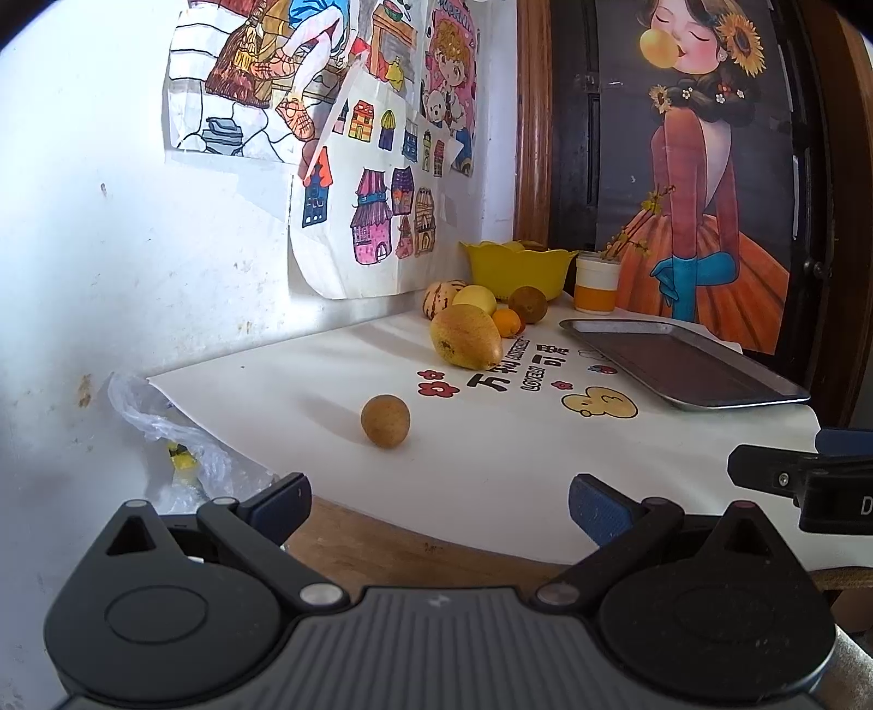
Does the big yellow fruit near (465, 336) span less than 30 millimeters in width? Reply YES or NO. NO.
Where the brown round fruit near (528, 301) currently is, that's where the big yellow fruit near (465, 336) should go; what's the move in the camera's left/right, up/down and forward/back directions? 100 millimeters right; 69 millimeters up; 200 millimeters forward.
